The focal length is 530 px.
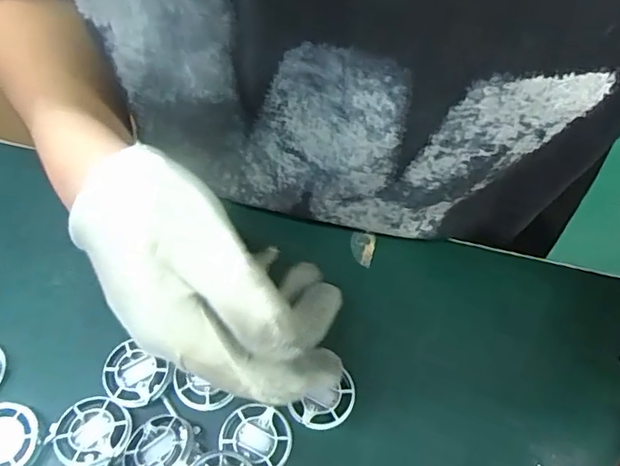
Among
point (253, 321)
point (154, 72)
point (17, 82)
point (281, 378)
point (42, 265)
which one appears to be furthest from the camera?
point (42, 265)

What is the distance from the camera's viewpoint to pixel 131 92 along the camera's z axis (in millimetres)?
270

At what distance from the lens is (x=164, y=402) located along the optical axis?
0.967 feet

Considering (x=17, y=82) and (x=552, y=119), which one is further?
(x=17, y=82)

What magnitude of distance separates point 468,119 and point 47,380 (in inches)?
10.57

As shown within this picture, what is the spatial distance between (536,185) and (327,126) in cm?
12.2

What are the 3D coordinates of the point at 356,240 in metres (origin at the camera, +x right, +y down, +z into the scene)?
(0.031, 0.006, 0.351)

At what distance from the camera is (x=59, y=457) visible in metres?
0.271

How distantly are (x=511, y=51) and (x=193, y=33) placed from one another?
13.2 cm

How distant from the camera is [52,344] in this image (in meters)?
0.314

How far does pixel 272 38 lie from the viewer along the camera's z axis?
0.233 m

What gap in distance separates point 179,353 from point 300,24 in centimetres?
14.4

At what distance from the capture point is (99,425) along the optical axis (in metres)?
0.283

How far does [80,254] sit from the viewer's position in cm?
34.9

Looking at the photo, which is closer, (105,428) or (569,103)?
(569,103)

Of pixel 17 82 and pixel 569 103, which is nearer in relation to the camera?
pixel 569 103

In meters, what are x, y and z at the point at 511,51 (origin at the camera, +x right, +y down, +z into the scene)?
(0.078, -0.070, 0.210)

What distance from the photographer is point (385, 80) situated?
9.33 inches

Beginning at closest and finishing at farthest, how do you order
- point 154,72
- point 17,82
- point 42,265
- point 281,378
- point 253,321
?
point 253,321
point 281,378
point 154,72
point 17,82
point 42,265

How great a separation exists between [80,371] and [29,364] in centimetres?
3.2

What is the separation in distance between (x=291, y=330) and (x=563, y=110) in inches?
6.12

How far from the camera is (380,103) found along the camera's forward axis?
0.248 metres

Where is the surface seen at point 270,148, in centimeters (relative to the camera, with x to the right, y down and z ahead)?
(-2.3, -4.7, 30.5)
